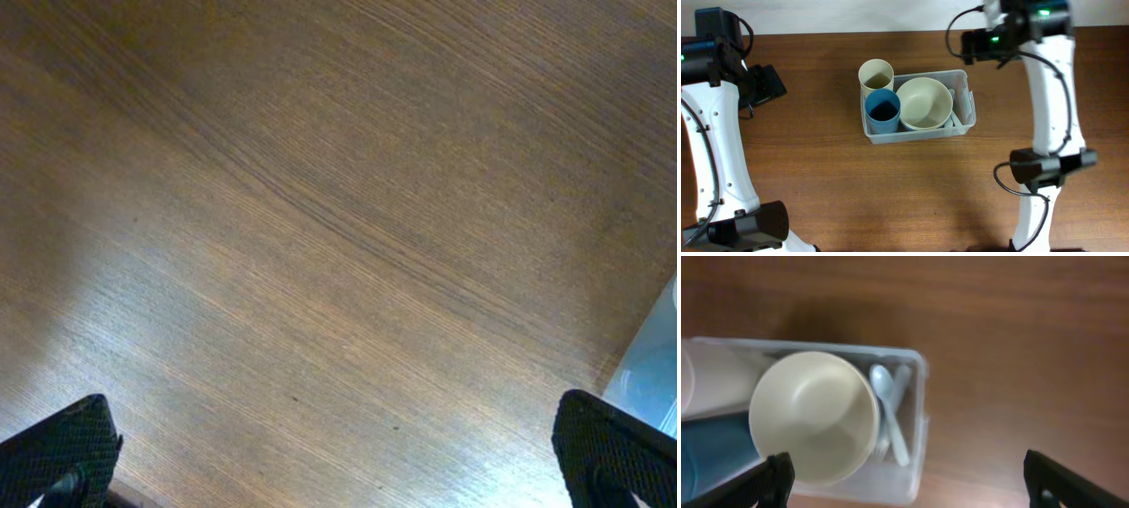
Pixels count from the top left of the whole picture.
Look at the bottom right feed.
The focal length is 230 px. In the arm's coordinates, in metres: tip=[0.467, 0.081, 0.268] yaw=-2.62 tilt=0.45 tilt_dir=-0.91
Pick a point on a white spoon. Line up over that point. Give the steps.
White spoon: pixel (888, 406)
Going straight down, the gripper lands at: (916, 405)
Offset right in the image ≈ -0.045 m
Offset up in the image ≈ -0.002 m
Image right, in the arm's axes = (cos(yaw), sin(yaw)) = (cos(-2.62), sin(-2.62)) = (-0.867, -0.498)
Image up, in the arm's axes = (-sin(yaw), cos(yaw)) = (0.498, -0.867)
Move = offset right · image right + offset up · image up = -0.045 · (-0.867, -0.498) + (-0.002) · (0.498, -0.867) = (0.038, 0.024) m
New position = tip + move = (0.467, 0.081) + (0.038, 0.024) = (0.505, 0.105) m
Distance to move = √(0.038² + 0.024²) = 0.045 m
Lined up to begin with (within 0.02 m)? 0.045 ≥ 0.02, so no
